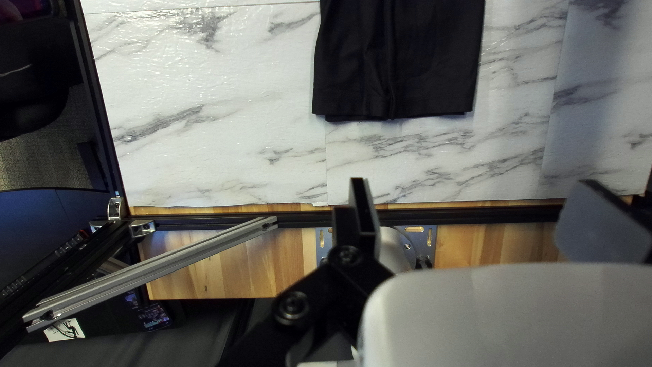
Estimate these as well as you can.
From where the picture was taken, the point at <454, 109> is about 474 mm away.
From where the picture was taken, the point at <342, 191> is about 534 mm away.
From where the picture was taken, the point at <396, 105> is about 476 mm away.
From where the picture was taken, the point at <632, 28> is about 448 mm away.
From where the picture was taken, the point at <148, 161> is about 527 mm away.
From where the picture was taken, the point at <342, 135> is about 505 mm away.
